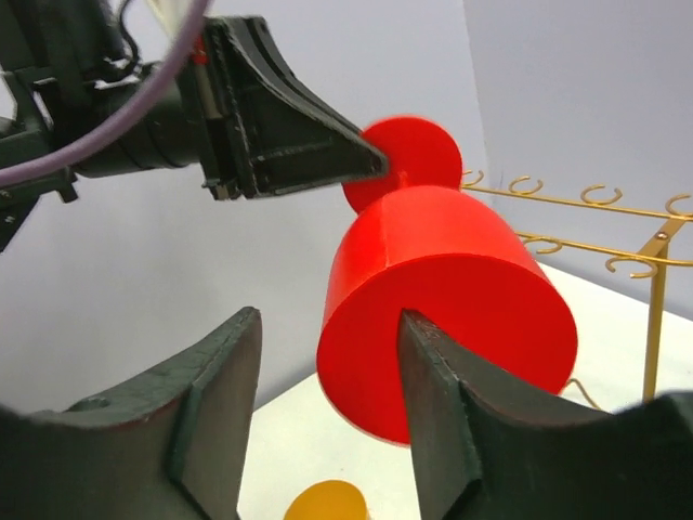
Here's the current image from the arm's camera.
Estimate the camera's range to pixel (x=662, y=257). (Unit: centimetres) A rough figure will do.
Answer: The depth is 37 centimetres.
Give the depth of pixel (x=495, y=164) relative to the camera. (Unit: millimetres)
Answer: I'd say 925 millimetres.
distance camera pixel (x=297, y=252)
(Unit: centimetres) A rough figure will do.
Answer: I'd estimate 77 centimetres.
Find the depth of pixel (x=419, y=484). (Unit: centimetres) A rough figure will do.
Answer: Maybe 11 centimetres.
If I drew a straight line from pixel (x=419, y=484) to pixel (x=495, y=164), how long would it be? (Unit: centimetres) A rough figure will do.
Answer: Just about 89 centimetres.
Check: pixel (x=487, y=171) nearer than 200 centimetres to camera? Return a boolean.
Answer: true
